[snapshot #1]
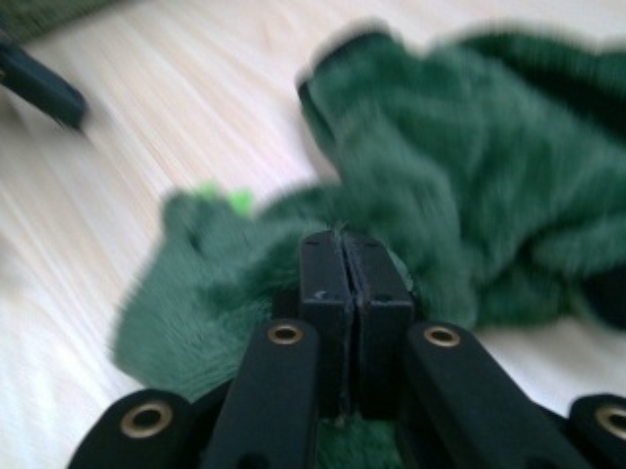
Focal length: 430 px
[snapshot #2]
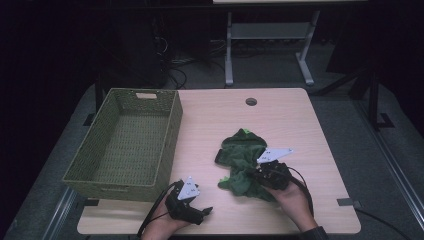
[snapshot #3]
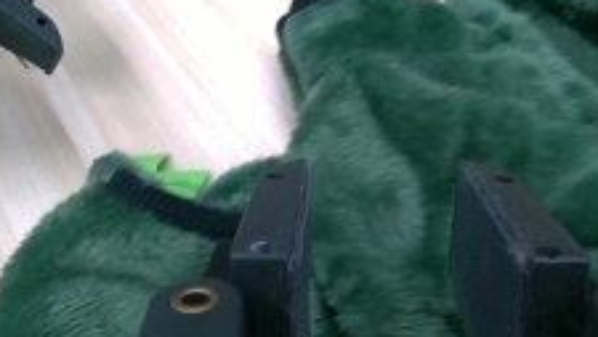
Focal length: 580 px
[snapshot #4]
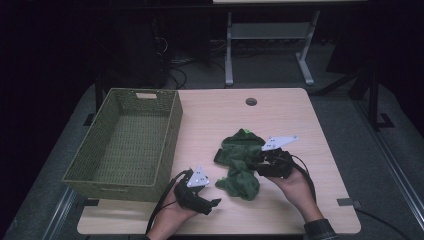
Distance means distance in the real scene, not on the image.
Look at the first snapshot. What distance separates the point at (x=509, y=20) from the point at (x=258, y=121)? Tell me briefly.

They're about 0.154 meters apart.

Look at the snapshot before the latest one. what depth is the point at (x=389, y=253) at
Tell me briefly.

Somewhere near 0.140 meters.

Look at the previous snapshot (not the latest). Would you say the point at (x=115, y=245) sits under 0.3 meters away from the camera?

yes

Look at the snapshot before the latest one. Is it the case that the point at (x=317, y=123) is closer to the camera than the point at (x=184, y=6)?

yes

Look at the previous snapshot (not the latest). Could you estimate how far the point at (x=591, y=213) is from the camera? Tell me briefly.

It's roughly 0.127 meters from the lens.

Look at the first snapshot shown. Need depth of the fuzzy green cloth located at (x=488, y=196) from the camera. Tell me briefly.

Depth: 0.135 meters.

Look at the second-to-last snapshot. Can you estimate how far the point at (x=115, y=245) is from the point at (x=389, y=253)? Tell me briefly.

It comes to 0.064 meters.

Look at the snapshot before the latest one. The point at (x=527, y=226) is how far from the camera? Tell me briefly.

Looks like 0.076 meters.

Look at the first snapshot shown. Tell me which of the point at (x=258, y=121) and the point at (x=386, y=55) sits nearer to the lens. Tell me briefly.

The point at (x=386, y=55) is closer.

